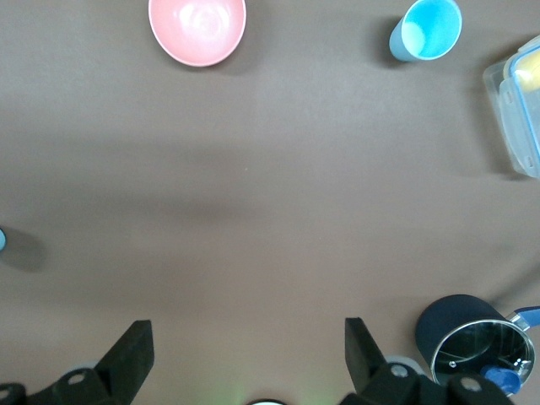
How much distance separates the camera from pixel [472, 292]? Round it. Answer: It's about 61 cm away.
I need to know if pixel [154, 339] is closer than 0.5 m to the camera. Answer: No.
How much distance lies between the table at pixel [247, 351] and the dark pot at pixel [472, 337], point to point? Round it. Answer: roughly 43 cm
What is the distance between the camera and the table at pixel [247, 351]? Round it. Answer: I'd estimate 66 cm.
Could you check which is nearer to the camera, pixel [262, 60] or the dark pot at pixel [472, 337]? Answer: Pixel [262, 60] is in front.
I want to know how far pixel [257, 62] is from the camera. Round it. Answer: 51 cm, roughly.
